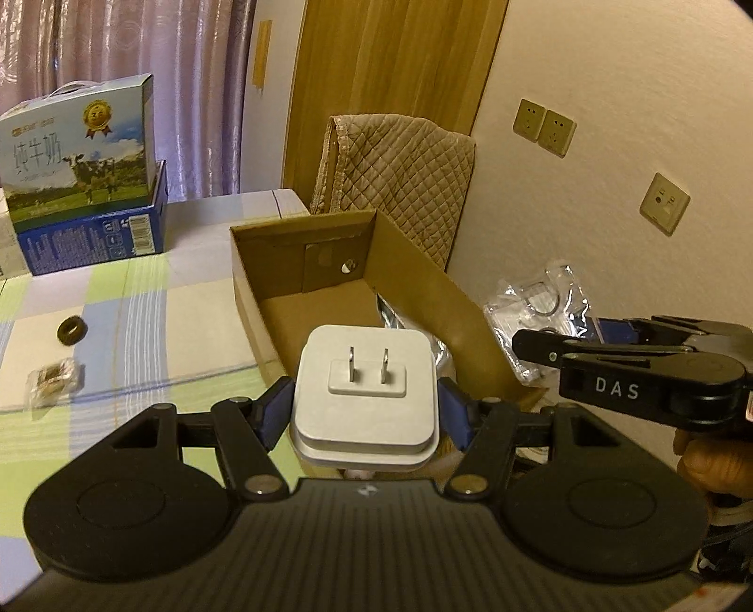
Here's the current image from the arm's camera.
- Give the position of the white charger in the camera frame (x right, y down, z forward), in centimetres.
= (0.0, 3.7, 12.5)
